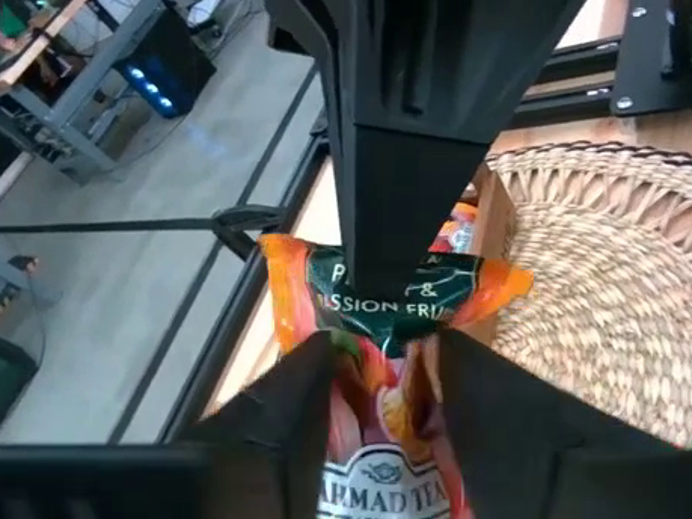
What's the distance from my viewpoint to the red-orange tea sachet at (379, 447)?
~9.5 centimeters
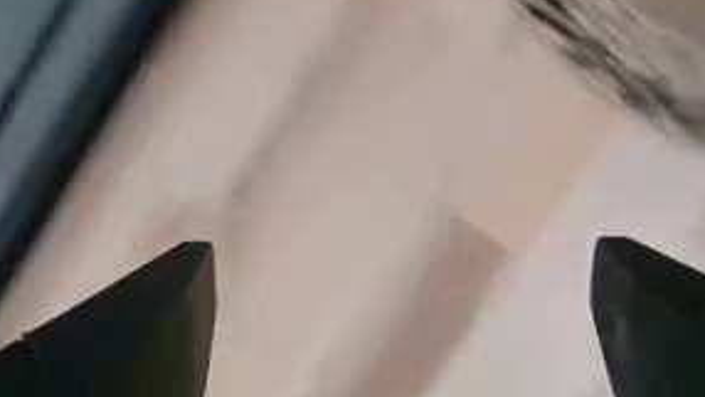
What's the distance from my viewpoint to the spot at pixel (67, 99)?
~41.6 centimeters
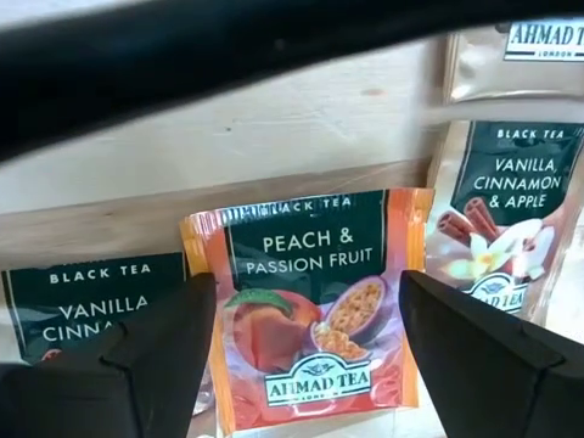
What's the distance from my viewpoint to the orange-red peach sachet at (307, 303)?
~11.1 centimeters
